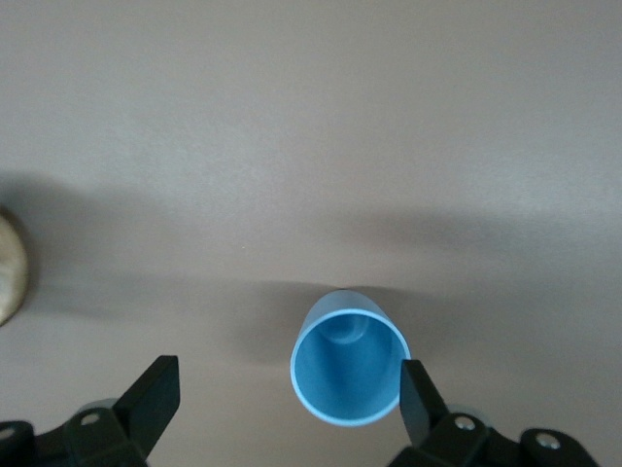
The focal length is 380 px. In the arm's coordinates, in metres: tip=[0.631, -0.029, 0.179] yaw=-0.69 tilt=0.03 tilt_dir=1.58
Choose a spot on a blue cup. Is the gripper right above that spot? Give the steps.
Blue cup: at (349, 368)
Spot straight below the gripper: (307, 293)
Error right in the image: about 0.035 m
Error up in the image: about -0.055 m
Image right, in the arm's axes = (cos(yaw), sin(yaw)) = (cos(-0.69), sin(-0.69)) = (0.771, -0.637)
Image up, in the arm's axes = (-sin(yaw), cos(yaw)) = (0.637, 0.771)
Move = error right * image right + error up * image up = 0.035 * (0.771, -0.637) + (-0.055) * (0.637, 0.771) = (-0.008, -0.065) m
Target = tip + move = (0.631, -0.029) + (-0.008, -0.065) = (0.623, -0.094) m
Distance to move = sqrt((-0.008)^2 + (-0.065)^2) = 0.065 m
Lined up (within 0.02 m)? 0.065 >= 0.02, so no
